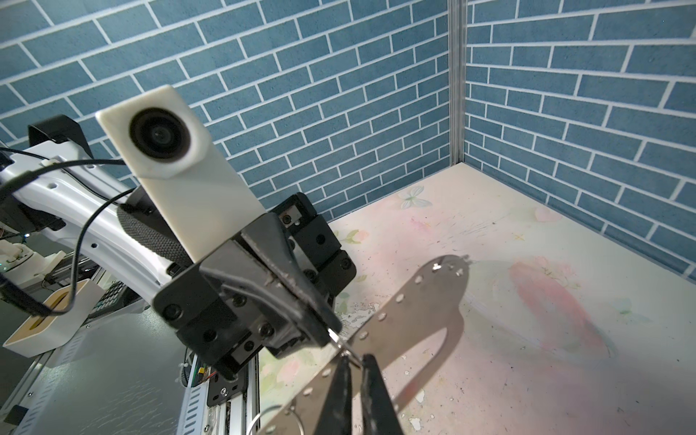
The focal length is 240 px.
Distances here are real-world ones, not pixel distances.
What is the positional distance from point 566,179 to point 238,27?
2.473ft

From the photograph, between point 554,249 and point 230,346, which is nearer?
point 230,346

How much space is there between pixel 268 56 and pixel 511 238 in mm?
648

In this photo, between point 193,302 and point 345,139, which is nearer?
point 193,302

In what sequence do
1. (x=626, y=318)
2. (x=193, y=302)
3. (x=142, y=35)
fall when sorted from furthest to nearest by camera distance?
(x=142, y=35) → (x=626, y=318) → (x=193, y=302)

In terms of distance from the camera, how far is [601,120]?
0.437 meters

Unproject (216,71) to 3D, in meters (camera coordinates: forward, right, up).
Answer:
(0.522, -0.293, 0.312)

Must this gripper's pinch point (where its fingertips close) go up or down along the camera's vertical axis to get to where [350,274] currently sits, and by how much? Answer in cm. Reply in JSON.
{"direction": "up", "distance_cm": 2.1}

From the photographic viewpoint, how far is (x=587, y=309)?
39.5cm

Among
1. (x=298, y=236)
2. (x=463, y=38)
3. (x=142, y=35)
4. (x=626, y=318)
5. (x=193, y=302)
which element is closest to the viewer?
(x=193, y=302)

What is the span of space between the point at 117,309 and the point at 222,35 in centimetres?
73.7

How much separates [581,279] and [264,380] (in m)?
0.591

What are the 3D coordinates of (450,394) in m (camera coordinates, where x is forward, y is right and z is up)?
(0.360, 0.140, -0.229)

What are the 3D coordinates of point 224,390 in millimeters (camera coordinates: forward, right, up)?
(437, -231, -273)

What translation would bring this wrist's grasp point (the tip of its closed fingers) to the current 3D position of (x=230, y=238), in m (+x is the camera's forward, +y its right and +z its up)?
(0.027, -0.060, 0.045)

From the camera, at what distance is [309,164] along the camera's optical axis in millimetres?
691

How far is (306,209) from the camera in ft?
0.510

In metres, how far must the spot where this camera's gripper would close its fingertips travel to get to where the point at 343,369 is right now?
0.012

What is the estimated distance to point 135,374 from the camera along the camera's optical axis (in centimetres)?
52.1

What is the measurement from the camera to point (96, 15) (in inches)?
16.92

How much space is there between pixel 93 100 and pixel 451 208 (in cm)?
81.0

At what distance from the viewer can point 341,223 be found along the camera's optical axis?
2.379 feet

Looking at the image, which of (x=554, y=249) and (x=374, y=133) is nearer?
(x=554, y=249)

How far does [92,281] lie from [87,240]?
0.728 metres

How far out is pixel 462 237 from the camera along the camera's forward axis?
571 millimetres

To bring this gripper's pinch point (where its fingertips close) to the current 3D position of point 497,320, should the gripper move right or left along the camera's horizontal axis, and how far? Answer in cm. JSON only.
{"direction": "right", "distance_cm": 24.4}

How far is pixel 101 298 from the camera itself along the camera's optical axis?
0.746m
